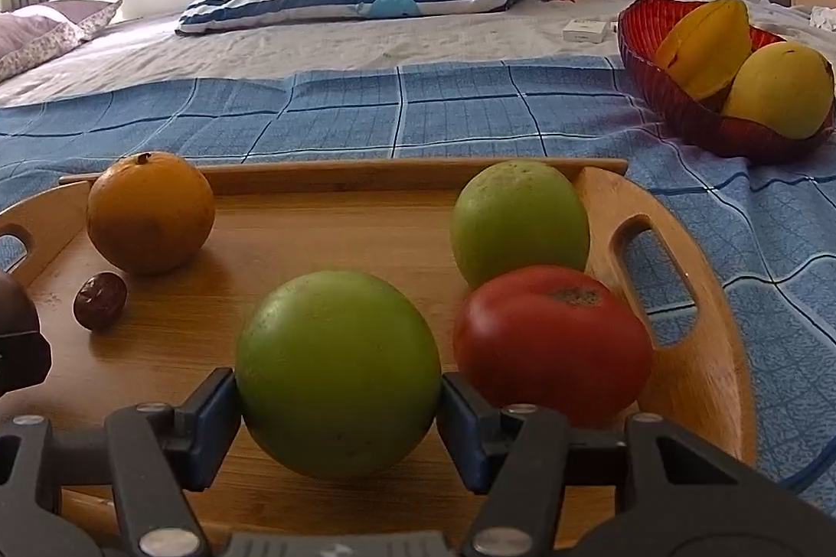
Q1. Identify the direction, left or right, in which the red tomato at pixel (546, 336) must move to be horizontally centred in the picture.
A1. left

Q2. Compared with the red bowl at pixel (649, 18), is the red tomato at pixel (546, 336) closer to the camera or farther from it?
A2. closer

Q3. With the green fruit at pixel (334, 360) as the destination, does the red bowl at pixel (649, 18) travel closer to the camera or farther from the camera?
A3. closer

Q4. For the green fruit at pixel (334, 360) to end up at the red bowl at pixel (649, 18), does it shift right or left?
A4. right

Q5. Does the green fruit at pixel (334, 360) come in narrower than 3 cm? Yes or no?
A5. no

